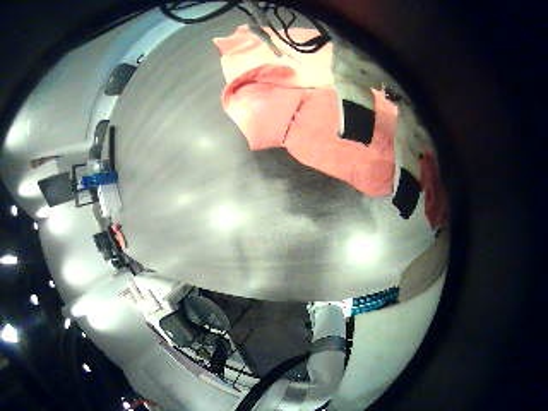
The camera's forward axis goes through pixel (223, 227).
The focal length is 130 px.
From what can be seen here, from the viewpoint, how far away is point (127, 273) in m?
3.551

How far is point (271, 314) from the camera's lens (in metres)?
1.266

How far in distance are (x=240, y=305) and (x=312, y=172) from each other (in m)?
1.706

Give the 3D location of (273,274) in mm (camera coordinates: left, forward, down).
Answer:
(-108, 255, 101)

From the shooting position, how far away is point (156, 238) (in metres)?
0.484

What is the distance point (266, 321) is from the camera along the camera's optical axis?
134.1cm

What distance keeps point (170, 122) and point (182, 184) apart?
18.9 centimetres

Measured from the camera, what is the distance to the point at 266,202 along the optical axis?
221mm

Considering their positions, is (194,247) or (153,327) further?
(153,327)

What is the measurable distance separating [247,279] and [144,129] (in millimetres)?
600

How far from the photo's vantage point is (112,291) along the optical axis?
2.936 meters

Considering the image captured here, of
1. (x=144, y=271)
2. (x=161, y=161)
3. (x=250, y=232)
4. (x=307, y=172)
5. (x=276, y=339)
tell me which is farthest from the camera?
(x=144, y=271)

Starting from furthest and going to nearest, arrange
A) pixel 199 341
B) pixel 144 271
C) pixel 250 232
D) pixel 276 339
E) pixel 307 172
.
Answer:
1. pixel 144 271
2. pixel 276 339
3. pixel 199 341
4. pixel 250 232
5. pixel 307 172

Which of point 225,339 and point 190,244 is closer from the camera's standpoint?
point 190,244

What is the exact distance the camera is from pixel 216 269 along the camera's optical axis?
343 millimetres

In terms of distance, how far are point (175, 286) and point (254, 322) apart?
1152 mm

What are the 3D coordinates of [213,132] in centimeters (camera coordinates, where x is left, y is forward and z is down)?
(2.0, 22.8, -19.9)

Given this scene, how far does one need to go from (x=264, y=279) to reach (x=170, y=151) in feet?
1.345

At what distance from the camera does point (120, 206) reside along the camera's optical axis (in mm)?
627

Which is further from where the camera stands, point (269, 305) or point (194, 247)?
point (269, 305)

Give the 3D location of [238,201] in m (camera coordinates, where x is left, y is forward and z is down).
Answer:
(-0.031, 0.249, -0.053)

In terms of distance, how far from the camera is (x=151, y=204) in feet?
1.416

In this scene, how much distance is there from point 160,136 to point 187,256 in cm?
38.8
